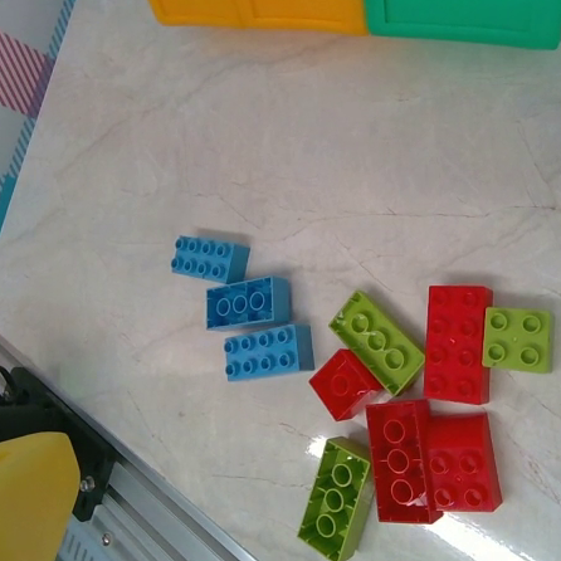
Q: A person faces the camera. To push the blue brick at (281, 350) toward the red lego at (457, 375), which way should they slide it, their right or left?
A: left
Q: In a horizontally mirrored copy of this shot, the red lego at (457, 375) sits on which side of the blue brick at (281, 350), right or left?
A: left
